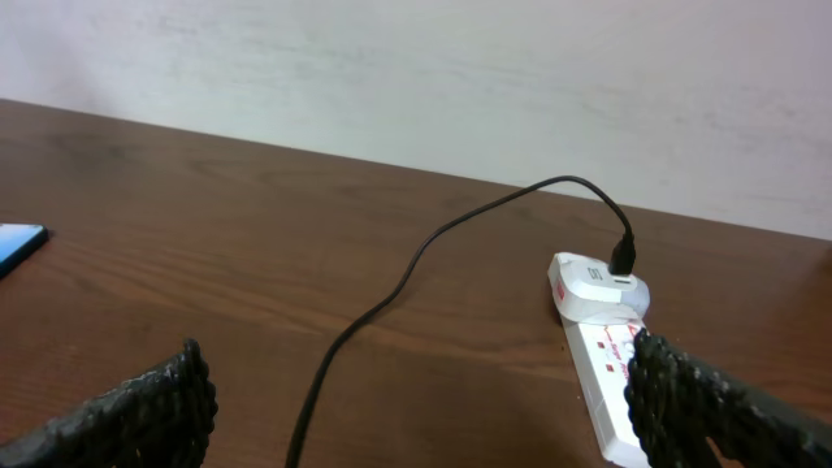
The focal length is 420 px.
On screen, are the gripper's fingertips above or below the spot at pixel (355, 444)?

Above

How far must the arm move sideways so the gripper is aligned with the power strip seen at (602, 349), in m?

Right by 0.140 metres

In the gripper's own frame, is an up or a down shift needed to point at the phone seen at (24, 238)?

Down

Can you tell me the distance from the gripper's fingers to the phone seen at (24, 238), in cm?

42.6 centimetres

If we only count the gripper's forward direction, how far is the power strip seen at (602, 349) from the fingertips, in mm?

176 millimetres

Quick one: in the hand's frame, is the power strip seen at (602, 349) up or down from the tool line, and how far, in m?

Down by 0.137 metres

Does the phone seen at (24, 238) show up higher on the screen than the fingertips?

Yes

